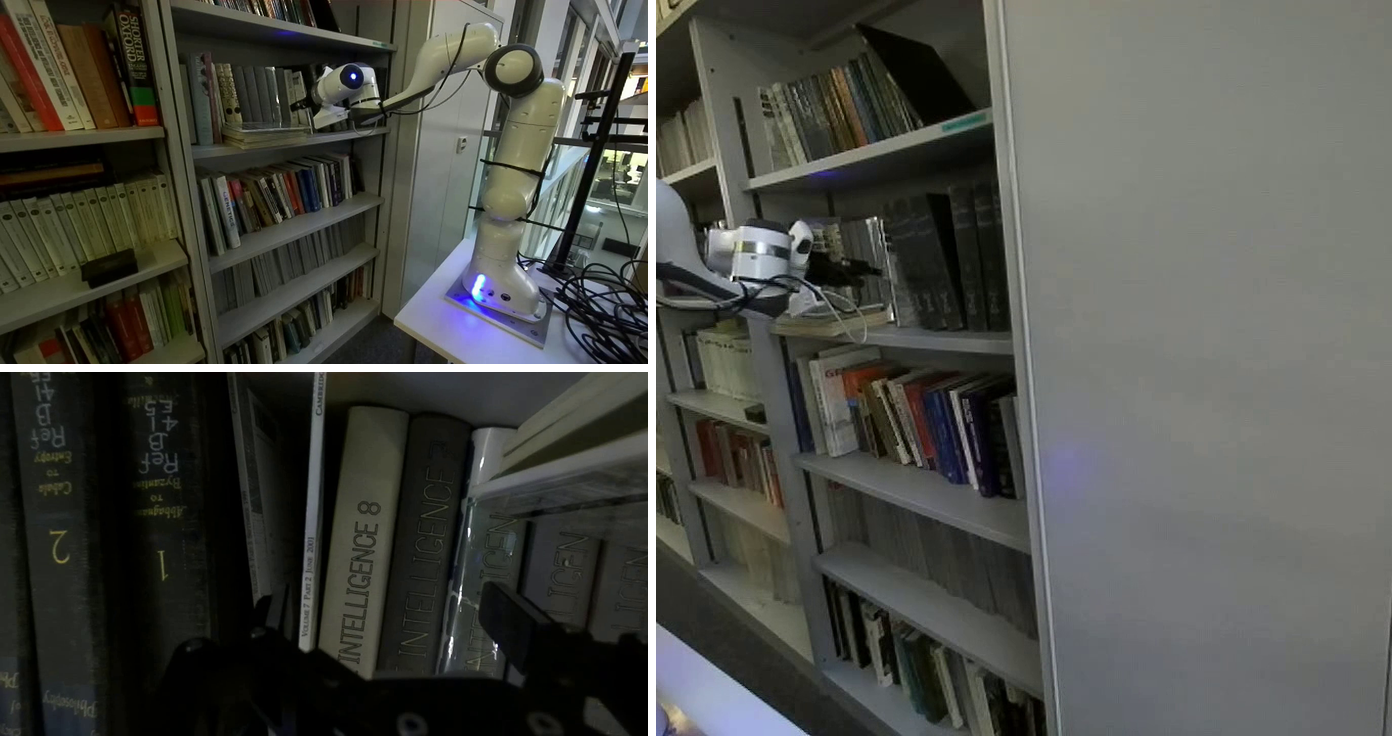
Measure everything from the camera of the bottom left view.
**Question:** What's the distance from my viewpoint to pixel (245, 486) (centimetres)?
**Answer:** 21.1

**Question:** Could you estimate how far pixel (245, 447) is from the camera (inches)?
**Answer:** 8.5

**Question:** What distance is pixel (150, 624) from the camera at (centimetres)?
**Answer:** 18.2

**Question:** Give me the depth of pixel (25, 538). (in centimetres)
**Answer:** 17.9

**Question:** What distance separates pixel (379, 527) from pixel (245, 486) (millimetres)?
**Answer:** 90

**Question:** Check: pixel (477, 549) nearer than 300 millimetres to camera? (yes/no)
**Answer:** yes

